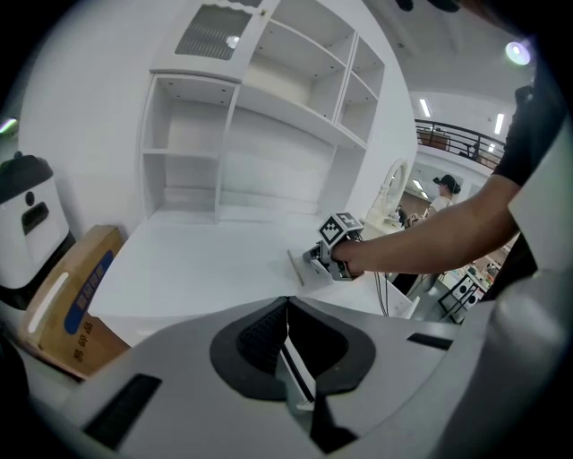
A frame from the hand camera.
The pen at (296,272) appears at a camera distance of thirty-eight centimetres.
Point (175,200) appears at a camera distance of fifty-six centimetres.
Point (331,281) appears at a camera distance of thirty-eight centimetres.
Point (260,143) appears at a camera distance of sixty-three centimetres.
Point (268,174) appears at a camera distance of seventy-three centimetres.
